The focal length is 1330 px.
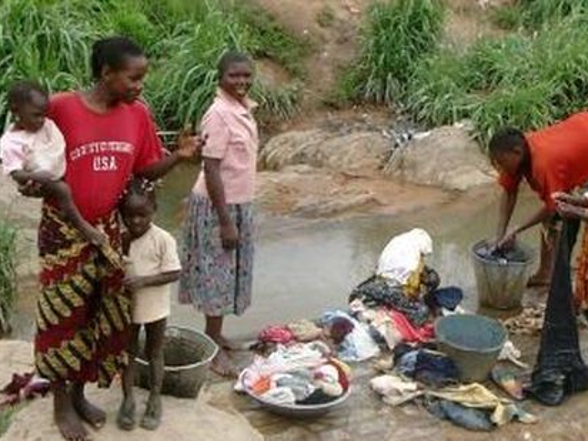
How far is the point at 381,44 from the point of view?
9.25 metres

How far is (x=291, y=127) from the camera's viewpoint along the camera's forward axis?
29.5 ft

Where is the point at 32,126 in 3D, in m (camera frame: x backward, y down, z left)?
(-3.59, -0.25, 0.70)

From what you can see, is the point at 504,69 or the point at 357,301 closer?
the point at 357,301

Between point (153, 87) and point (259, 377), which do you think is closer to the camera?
point (259, 377)

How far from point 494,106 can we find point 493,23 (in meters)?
2.01

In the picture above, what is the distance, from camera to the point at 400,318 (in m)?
5.38

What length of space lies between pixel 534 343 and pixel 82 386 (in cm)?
225

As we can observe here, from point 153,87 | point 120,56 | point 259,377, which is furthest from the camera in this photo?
point 153,87

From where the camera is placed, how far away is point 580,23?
9200mm

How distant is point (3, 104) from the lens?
7.71 metres

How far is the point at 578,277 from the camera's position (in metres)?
5.03

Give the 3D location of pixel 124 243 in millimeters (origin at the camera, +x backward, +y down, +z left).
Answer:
(-3859, 66, 487)

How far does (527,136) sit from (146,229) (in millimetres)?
2039

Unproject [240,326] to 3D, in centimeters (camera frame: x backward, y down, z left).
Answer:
(-573, 45, 23)

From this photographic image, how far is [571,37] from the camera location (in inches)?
347

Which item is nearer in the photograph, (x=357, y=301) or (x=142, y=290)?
(x=142, y=290)

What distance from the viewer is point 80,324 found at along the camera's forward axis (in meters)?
3.90

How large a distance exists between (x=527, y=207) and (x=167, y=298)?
4010 millimetres

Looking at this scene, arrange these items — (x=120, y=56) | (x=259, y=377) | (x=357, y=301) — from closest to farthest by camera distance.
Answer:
(x=120, y=56) < (x=259, y=377) < (x=357, y=301)

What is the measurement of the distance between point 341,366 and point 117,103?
4.91 ft

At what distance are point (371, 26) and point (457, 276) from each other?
3.23m

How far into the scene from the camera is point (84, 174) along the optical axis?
3.70 m
